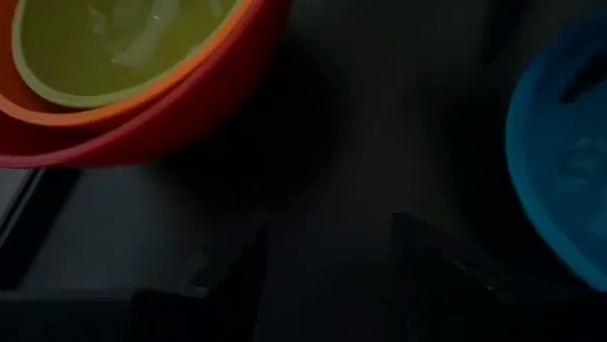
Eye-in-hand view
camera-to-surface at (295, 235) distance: 0.21 metres
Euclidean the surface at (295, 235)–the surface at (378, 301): 0.06 metres
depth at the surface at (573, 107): 0.16 metres
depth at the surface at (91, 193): 0.27 metres
